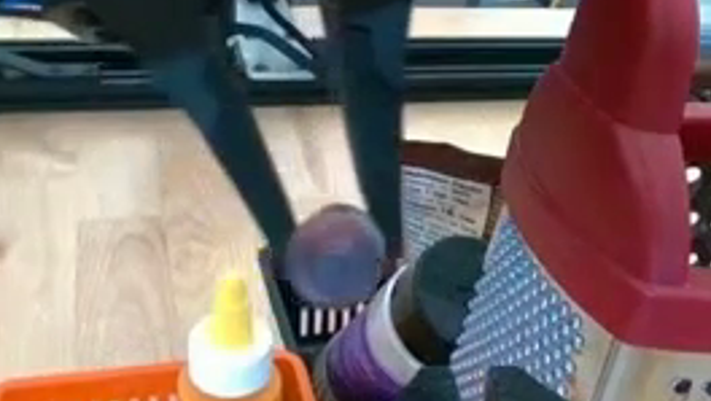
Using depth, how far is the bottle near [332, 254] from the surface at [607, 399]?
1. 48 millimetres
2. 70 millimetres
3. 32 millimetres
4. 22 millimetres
2.
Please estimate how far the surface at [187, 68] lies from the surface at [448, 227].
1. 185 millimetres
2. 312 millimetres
1.
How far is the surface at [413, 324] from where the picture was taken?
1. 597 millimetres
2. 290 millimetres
2.
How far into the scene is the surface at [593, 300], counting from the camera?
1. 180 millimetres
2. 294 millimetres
1.
